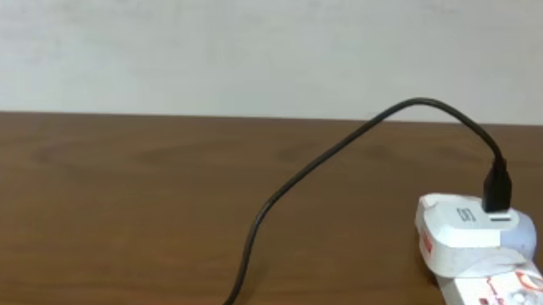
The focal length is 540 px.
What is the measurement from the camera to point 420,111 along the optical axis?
62.0 centimetres

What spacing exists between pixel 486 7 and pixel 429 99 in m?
0.110

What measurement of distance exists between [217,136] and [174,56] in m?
0.101

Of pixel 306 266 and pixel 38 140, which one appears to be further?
pixel 38 140

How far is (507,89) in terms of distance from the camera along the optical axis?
1.985ft

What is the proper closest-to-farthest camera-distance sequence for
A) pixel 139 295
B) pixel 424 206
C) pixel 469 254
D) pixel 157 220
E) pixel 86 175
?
pixel 469 254 < pixel 139 295 < pixel 424 206 < pixel 157 220 < pixel 86 175

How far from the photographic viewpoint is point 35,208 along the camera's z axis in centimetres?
44.9

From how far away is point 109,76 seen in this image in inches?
24.03

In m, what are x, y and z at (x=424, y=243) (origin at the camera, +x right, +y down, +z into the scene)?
(0.101, 0.060, 0.346)

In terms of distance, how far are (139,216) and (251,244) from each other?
0.359ft

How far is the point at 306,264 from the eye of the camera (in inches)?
14.98

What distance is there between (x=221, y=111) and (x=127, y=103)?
107 millimetres

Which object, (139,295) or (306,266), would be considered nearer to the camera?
(139,295)

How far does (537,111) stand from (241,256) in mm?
418

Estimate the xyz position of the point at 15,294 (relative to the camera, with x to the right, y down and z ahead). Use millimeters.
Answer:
(-170, 95, 354)

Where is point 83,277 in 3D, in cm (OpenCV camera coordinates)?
(-13.0, 8.7, 36.9)

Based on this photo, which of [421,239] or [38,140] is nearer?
[421,239]

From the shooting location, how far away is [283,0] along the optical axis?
1.868 feet

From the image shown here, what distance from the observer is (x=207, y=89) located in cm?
61.4

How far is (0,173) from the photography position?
502 millimetres

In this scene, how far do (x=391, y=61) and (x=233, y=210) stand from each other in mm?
266

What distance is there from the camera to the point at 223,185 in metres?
0.483

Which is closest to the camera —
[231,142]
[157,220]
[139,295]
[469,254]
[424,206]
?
[469,254]
